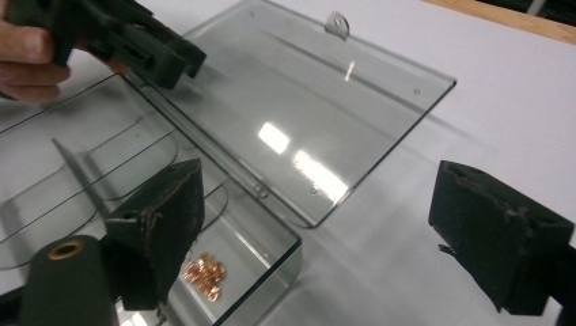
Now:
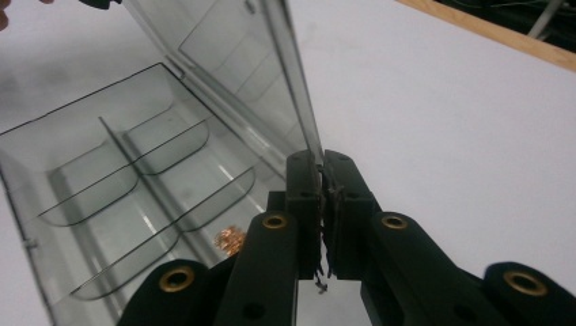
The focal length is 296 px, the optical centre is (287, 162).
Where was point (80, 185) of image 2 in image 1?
[35, 217]
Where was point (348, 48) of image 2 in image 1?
[331, 41]
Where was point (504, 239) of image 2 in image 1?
hidden
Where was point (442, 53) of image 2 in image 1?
[434, 39]
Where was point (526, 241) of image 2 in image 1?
hidden
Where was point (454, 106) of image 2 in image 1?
[452, 96]
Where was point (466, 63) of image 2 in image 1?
[462, 47]
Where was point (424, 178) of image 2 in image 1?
[424, 181]
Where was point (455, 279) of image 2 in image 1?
on the gripper
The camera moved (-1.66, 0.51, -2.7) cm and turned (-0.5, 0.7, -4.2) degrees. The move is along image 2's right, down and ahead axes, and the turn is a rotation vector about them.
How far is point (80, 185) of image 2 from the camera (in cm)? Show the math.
Same point in image 1: (35, 217)
Lens distortion: small
Without the rotation = (35, 217) rotated by (0.5, -0.7, 4.2) degrees = (26, 196)
Parallax in x = 26 - 80 = -54 px
Pixels from centre = 26 - 287 = -261 px
Depth = (focal length · move right - pixels from centre · move ahead) / parallax = (296 · (-1.66) - (-261) · (-2.7)) / (-54) = (-491.36 - 704.7) / (-54) = -1196.06 / (-54) = 22.1 cm
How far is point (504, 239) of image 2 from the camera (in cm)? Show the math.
Same point in image 1: hidden, so can't triangulate
Estimated depth ≈ 18.7 cm
